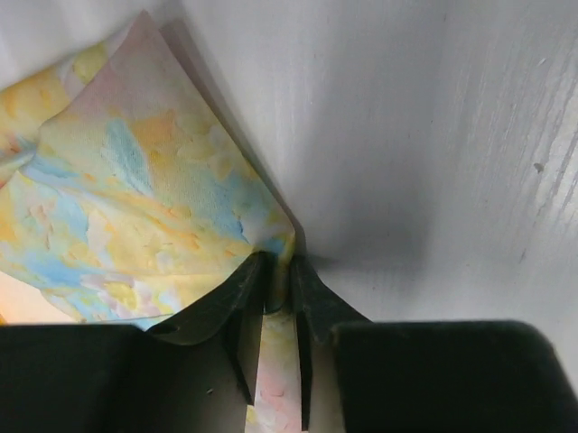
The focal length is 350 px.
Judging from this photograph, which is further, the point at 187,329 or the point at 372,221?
the point at 372,221

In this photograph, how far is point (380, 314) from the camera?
0.147 meters

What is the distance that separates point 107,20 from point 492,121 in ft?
0.439

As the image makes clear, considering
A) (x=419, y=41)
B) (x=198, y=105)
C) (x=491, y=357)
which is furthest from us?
(x=198, y=105)

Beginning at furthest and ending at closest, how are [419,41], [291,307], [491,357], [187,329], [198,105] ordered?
[291,307] → [198,105] → [419,41] → [187,329] → [491,357]

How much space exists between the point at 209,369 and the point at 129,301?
16.1cm

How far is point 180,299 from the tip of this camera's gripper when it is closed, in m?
0.060

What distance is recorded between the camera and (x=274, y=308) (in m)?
0.145

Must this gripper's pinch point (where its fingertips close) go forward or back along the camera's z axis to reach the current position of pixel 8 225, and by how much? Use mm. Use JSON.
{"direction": "forward", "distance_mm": 27}

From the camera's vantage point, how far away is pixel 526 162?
3.79 inches

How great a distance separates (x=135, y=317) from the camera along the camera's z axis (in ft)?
0.668

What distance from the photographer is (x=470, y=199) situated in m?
0.108

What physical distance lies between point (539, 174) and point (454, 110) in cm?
2.9

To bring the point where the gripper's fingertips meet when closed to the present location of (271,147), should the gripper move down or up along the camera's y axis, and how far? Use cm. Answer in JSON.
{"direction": "up", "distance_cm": 4.3}

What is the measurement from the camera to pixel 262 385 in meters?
0.167

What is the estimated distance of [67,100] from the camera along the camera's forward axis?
0.455ft

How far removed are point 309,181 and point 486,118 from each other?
59mm

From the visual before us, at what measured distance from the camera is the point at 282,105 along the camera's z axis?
11.7 centimetres

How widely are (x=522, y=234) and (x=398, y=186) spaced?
4.0cm

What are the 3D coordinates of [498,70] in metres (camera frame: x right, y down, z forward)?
(0.052, -0.038, 0.088)

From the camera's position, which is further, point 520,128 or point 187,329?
point 520,128

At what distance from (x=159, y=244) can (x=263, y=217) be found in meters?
0.054

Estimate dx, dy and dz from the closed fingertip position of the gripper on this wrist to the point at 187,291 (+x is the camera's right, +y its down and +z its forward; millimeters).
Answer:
(-44, 18, 21)

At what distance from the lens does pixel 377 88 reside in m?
0.102

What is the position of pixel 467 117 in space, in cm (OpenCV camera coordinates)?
(4.8, -2.9, 9.7)

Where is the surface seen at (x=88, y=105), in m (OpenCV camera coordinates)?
(-0.074, -0.043, 0.129)

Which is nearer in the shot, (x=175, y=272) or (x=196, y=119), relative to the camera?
(x=196, y=119)
